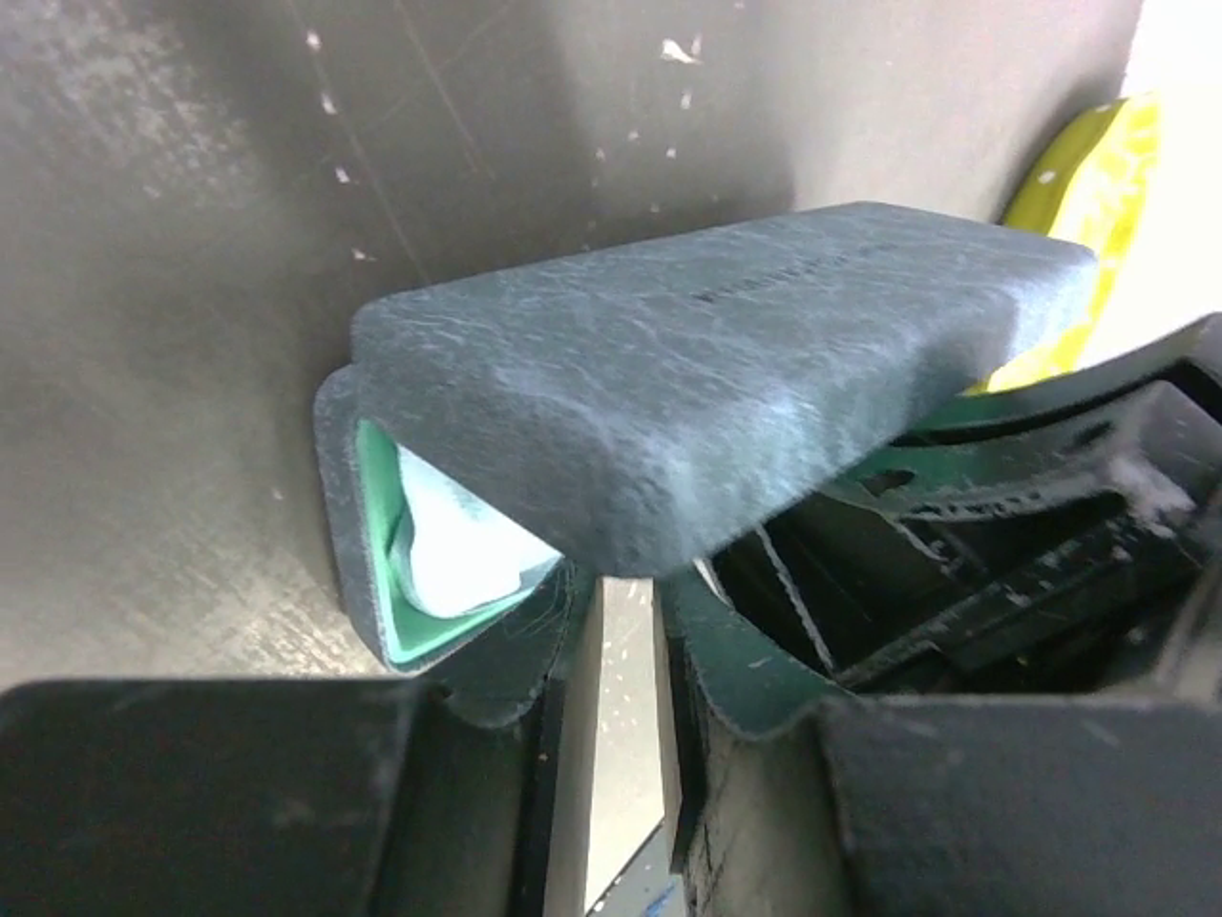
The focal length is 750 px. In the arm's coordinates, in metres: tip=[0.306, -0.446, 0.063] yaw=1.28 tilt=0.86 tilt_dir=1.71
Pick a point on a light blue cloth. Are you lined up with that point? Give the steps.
Light blue cloth: at (464, 558)
Where the gripper would land if it went straight down: (488, 473)
Gap right in the image ≈ -0.019 m
Gap up in the image ≈ -0.006 m
Image right, in the arm's axes = (cos(yaw), sin(yaw)) = (cos(1.28), sin(1.28)) = (0.287, 0.958)
Image up, in the arm's axes = (-sin(yaw), cos(yaw)) = (-0.958, 0.287)
Move = gap right · image right + gap up · image up = -0.019 · (0.287, 0.958) + (-0.006) · (-0.958, 0.287) = (0.000, -0.020) m
Target = tip + move = (0.306, -0.446) + (0.000, -0.020) = (0.306, -0.466) m
Distance to move = √(0.000² + (-0.020)²) = 0.02000 m
Lined up (within 0.02 m)? 0.02000 ≥ 0.02, so no
